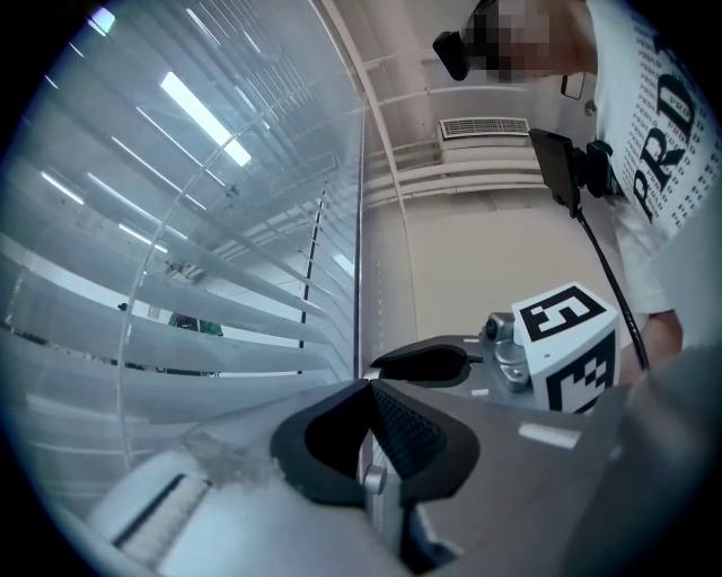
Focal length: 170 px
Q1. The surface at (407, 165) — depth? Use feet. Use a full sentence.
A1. The range from the camera to the surface at (407, 165) is 5.2 feet.

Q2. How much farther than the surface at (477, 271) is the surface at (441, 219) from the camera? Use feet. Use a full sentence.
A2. The range offset of the surface at (441, 219) beyond the surface at (477, 271) is 1.0 feet.

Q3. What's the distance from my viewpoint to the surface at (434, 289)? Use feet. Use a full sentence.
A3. The z-distance from the camera to the surface at (434, 289) is 4.6 feet.

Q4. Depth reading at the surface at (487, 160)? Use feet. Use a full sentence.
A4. From the viewpoint of this photo, the surface at (487, 160) is 3.7 feet away.

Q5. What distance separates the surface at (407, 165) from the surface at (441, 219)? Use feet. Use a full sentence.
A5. The straight-line distance between the surface at (407, 165) and the surface at (441, 219) is 2.3 feet.

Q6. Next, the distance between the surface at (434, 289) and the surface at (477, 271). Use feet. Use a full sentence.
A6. From the surface at (434, 289) to the surface at (477, 271) it is 1.5 feet.

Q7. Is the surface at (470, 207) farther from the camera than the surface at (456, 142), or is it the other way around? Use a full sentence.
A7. In this photo, of the surface at (470, 207) and the surface at (456, 142), the more distant one is the surface at (470, 207).

